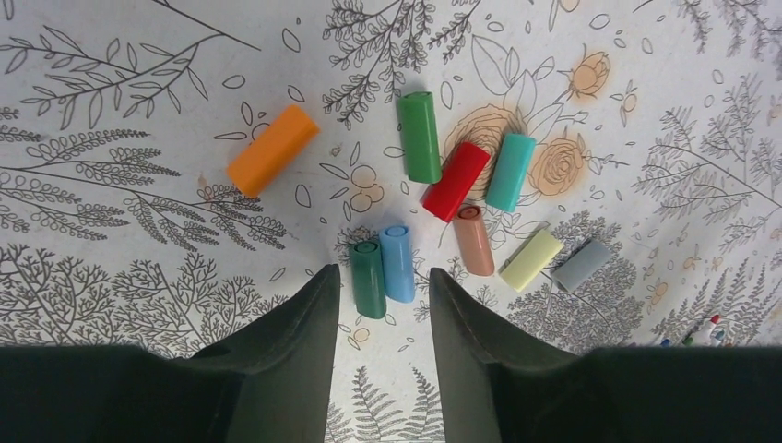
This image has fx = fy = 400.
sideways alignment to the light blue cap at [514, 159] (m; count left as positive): -0.050
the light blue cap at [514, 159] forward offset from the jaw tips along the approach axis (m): 0.038
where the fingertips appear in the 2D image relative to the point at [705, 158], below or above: below
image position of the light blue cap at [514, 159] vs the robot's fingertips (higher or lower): higher
